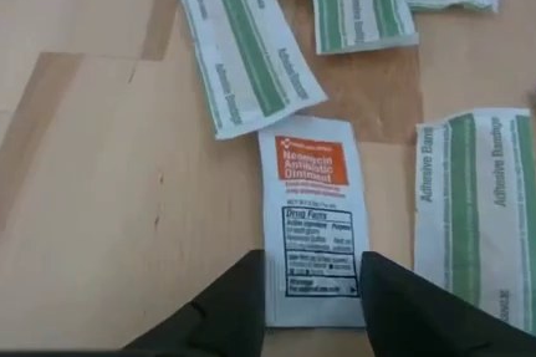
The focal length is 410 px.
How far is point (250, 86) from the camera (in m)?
0.121
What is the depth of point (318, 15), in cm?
13.2
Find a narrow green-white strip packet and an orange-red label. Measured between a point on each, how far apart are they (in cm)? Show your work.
Narrow green-white strip packet: pixel (263, 86), depth ≈ 12.0 cm
Orange-red label: pixel (309, 158), depth ≈ 11.2 cm
Difference across the image ≈ 2.6 cm
Depth difference = 12.0 - 11.2 = 0.8 cm
Straight-line distance = √(difference across the image² + depth difference²) = √(2.6² + 0.8²) = 2.7 cm
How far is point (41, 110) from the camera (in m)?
0.118
